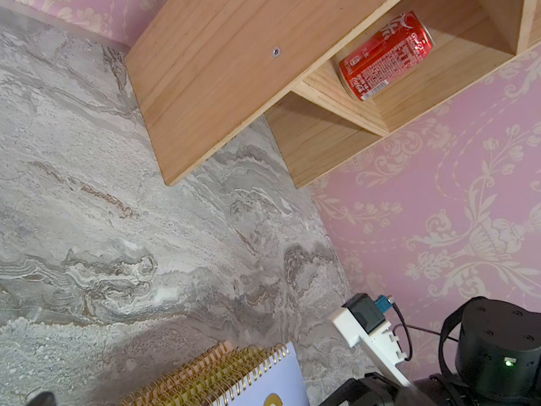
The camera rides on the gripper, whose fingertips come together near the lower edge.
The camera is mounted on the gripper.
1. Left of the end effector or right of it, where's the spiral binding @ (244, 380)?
right
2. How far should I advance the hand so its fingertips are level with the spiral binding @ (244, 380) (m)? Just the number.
0.137
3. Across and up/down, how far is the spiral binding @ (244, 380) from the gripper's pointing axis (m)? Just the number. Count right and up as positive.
[0.013, -0.164]
